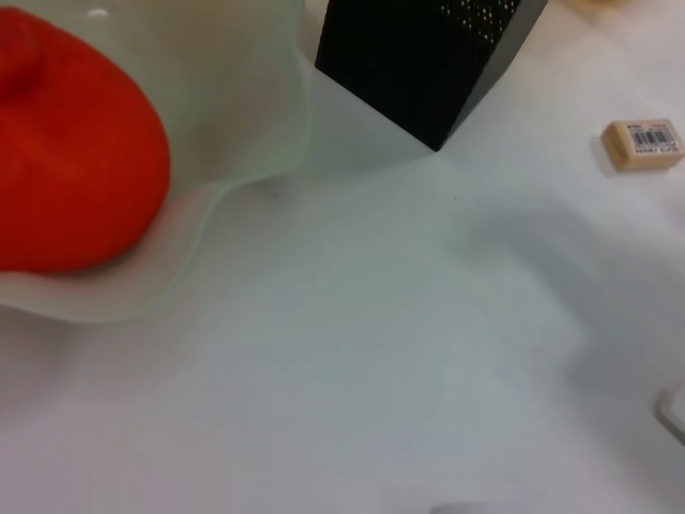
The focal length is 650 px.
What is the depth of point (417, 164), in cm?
28.7
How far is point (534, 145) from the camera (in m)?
0.31
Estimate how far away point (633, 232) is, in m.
0.29
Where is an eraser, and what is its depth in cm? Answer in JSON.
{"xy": [642, 145], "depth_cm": 30.2}
